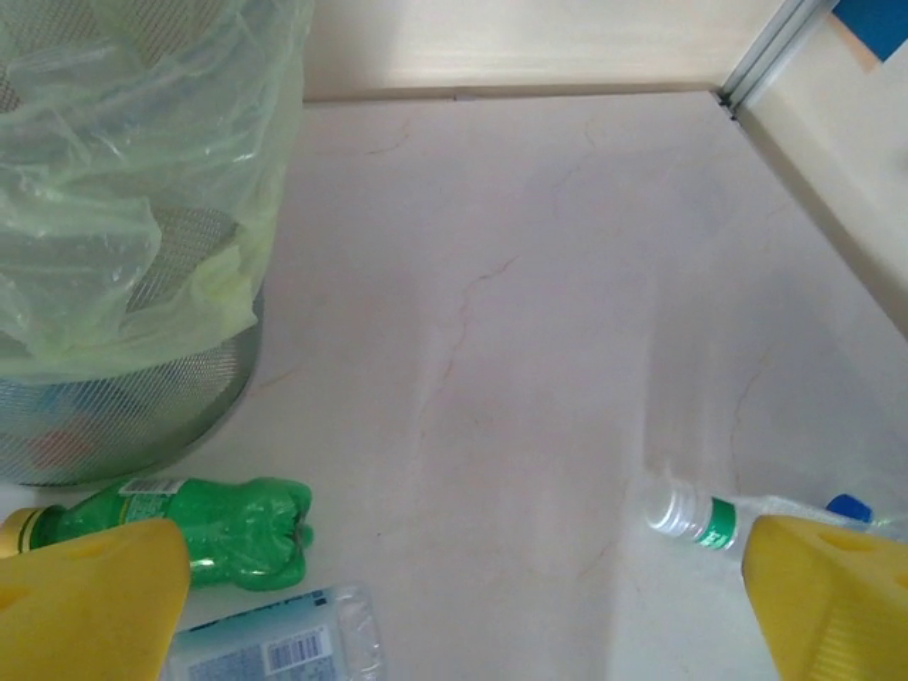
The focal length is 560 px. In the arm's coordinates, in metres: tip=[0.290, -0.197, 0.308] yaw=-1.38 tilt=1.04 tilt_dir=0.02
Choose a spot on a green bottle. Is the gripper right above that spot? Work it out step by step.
Green bottle: pixel (213, 528)
Where the gripper would land: (342, 645)
Error right in the picture: about -0.072 m
Error up in the picture: about 0.053 m
Picture right, in the arm's axes = (cos(yaw), sin(yaw)) = (cos(-1.38), sin(-1.38)) = (0.190, -0.982)
Picture up, in the arm's axes = (-sin(yaw), cos(yaw)) = (0.982, 0.190)
Move = error right * picture right + error up * picture up = -0.072 * (0.190, -0.982) + 0.053 * (0.982, 0.190) = (0.038, 0.081) m
Target = tip + move = (0.290, -0.197) + (0.038, 0.081) = (0.328, -0.116) m
Distance to move = sqrt(0.038^2 + 0.081^2) = 0.089 m
Lined up (within 0.02 m)? 0.089 >= 0.02, so no
